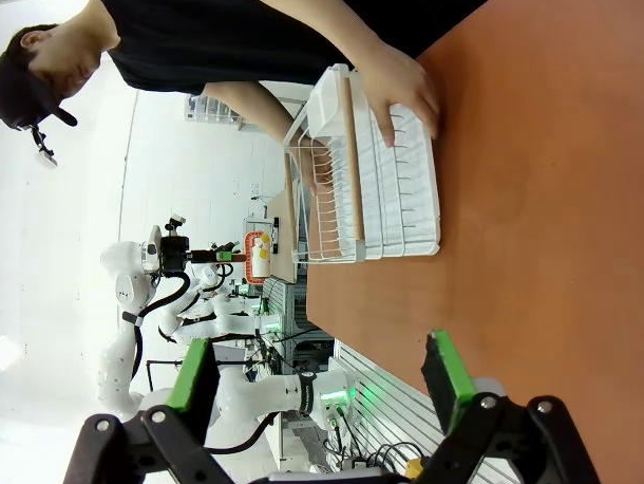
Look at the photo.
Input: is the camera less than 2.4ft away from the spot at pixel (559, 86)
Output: yes
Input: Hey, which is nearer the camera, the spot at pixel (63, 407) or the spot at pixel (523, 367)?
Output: the spot at pixel (523, 367)
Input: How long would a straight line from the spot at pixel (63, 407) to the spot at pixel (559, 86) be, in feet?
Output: 14.0ft
